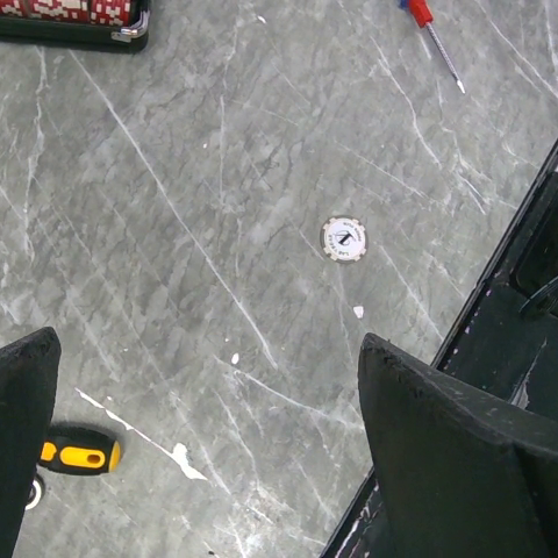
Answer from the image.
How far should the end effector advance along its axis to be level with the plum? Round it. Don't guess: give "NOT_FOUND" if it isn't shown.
NOT_FOUND
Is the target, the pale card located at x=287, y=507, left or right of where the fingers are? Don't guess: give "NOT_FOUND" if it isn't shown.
NOT_FOUND
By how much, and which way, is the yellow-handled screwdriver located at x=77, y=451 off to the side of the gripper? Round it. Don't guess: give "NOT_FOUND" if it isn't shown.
0.09 meters left.
